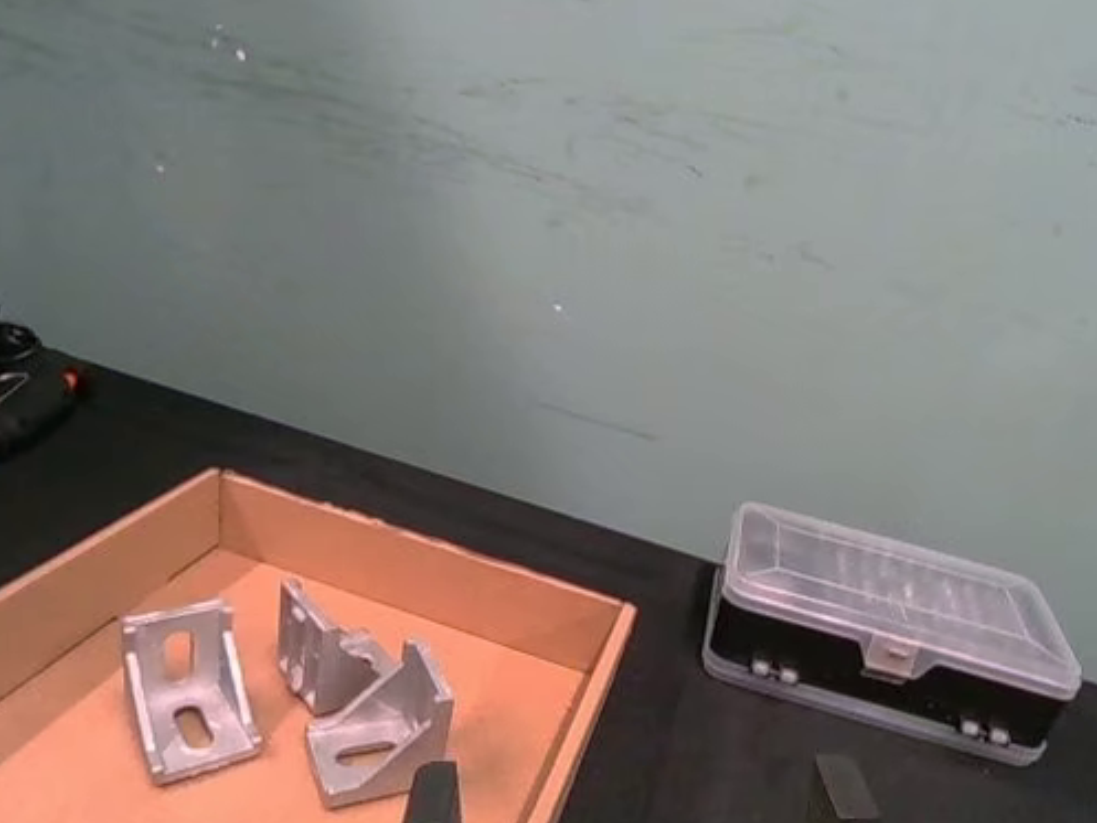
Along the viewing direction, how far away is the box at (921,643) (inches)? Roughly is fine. Approximately 14 inches
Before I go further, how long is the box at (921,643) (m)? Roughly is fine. Approximately 0.16 metres
